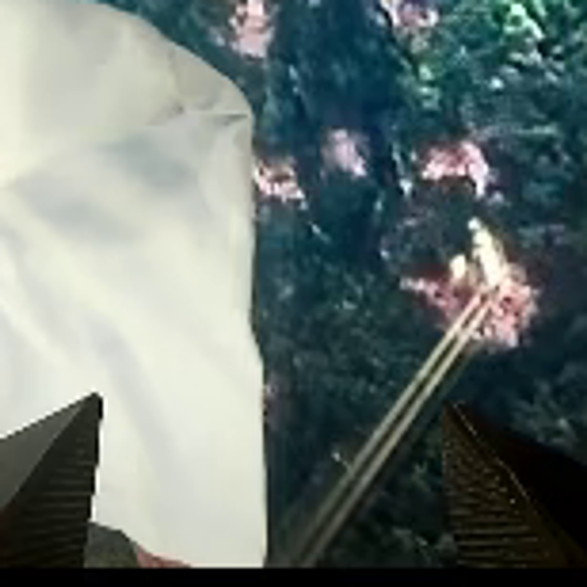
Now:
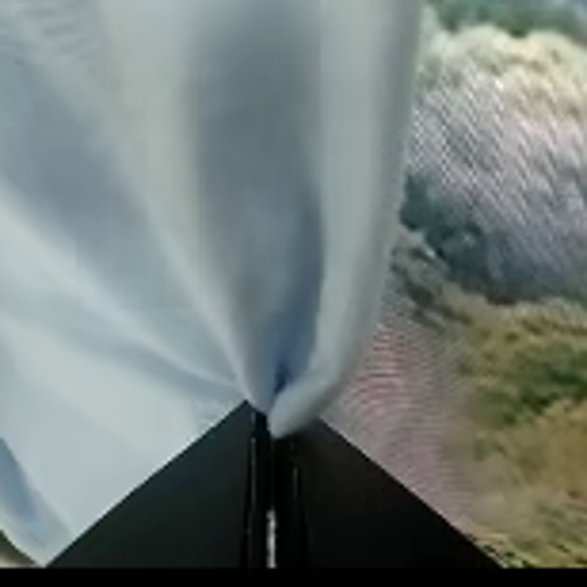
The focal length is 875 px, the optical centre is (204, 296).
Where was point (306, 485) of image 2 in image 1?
on the gripper
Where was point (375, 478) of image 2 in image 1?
on the gripper
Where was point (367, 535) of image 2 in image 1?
on the gripper
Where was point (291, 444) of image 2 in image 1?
on the gripper
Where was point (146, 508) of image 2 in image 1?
on the gripper
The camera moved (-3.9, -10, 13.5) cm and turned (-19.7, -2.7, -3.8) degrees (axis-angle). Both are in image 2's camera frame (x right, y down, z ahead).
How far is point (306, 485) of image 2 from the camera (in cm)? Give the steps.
Same point in image 1: it moves with the camera, so can't triangulate
Estimated depth: about 12.6 cm
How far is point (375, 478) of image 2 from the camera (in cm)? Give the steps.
Same point in image 1: it moves with the camera, so can't triangulate
Estimated depth: about 12.5 cm
